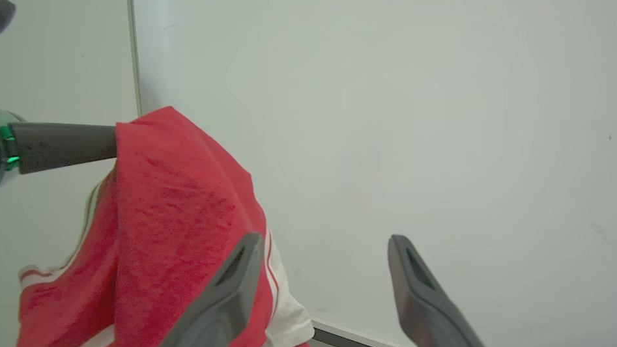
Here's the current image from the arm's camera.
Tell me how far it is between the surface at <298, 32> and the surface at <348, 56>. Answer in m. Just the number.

0.146

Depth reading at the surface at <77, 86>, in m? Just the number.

0.598

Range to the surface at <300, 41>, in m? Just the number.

0.806

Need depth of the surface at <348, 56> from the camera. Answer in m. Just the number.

0.745

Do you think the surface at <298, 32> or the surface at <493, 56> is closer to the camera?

surface at <493, 56>

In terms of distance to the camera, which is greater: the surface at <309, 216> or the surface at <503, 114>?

surface at <309, 216>

